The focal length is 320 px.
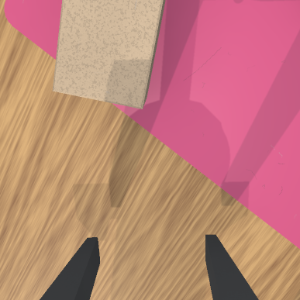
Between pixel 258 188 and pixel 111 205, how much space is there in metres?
0.08

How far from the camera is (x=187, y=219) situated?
181 millimetres

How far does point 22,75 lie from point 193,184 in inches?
4.15

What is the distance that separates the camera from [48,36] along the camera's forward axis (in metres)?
0.15

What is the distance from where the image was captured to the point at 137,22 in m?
0.12

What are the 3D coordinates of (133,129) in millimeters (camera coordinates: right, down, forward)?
(-9, -11, 166)

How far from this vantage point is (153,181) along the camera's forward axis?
0.17 meters

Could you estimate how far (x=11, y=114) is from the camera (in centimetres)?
16.7

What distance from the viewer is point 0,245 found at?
0.19 m

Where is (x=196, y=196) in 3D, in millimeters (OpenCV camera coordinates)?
(26, 26, 176)

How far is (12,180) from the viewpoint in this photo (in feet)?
0.59

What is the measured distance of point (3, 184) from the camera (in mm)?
180

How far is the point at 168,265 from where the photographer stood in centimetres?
19.1

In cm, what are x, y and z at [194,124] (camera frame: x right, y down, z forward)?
(2.3, -1.3, 16.2)
